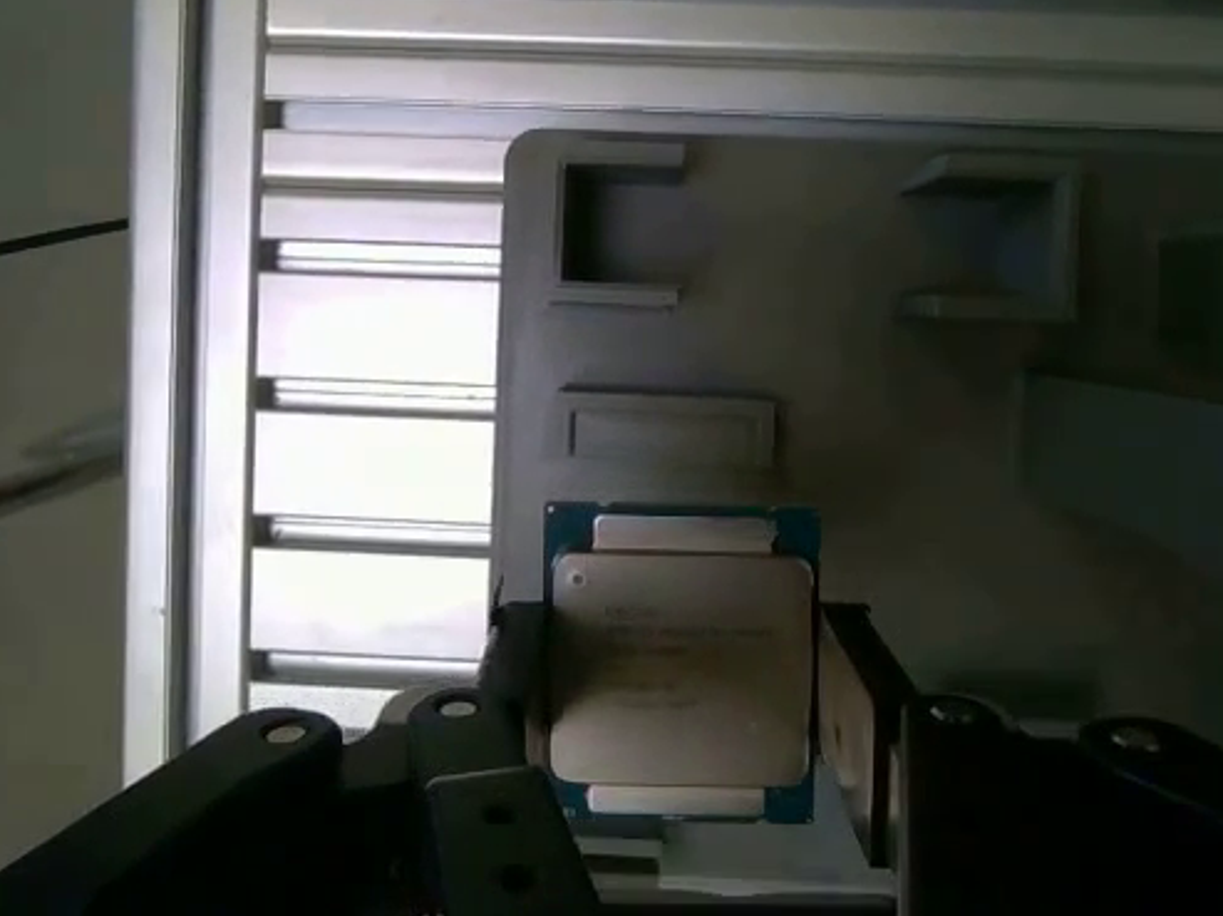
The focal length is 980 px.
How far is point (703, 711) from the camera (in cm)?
15.7
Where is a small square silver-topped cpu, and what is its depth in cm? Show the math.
Location: (683, 649)
Opposite edges: (680, 554), (680, 810)
Span in the image = 810 - 554 = 256 px
Actual span: about 4.2 cm
Depth = focal length * actual span / span in the image = 980 * 4.2 / 256 = 16.1 cm
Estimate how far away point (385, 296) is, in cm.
27.8
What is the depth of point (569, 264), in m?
0.245
